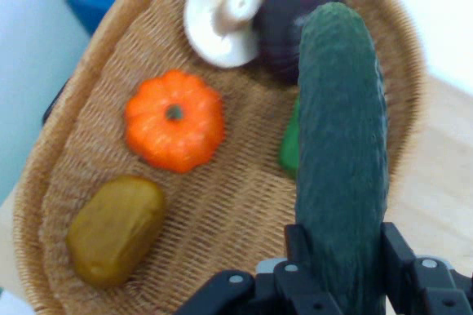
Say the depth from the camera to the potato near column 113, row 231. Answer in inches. About 14.9in.
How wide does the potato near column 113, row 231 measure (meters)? About 0.062m.
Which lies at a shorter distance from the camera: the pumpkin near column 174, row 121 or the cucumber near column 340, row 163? The cucumber.
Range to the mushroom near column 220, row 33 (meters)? About 0.418m.
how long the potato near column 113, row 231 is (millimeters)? About 91mm.
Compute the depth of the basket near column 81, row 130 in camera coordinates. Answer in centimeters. About 40.8cm.
